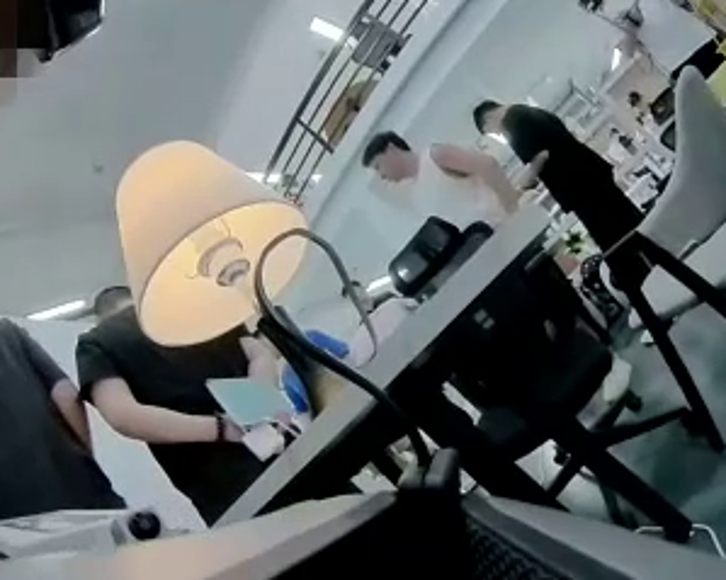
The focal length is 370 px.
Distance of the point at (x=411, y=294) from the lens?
59.6 inches
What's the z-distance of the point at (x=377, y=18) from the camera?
131.2 inches
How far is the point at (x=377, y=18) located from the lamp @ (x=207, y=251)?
158.2 inches
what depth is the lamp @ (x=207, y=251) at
15.6 inches
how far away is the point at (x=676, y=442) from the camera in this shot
30.9 inches
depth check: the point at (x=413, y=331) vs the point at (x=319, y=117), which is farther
The point at (x=319, y=117)
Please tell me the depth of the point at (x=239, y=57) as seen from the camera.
175.2 inches
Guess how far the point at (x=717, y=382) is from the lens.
31.4 inches
